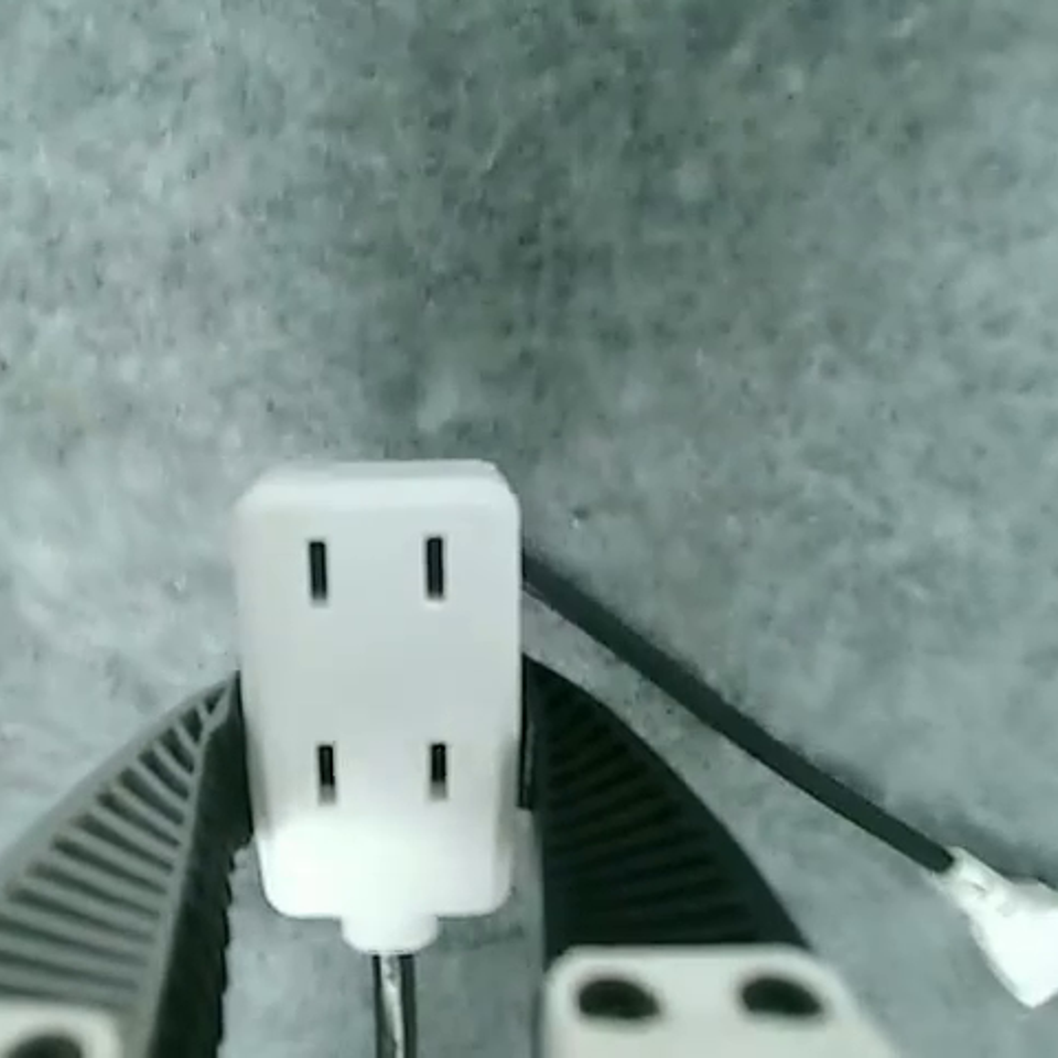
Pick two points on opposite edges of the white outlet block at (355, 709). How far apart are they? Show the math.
Real span ≈ 3.2 cm
Edges: (244, 712), (522, 705)
Apparent span = √((522 − 244)² + (712 − 705)²) = 278 px
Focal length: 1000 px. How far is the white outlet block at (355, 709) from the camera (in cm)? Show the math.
Distance = focal length × real span / apparent span = 1000 × 3.2 / 278 = 11.5 cm
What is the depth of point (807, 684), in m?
0.177
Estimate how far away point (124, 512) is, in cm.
16.4
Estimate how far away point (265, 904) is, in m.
0.202
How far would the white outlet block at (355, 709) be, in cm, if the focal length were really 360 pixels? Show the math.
Distance = focal length × real span / apparent span = 360 × 3.2 / 278 = 4.1 cm
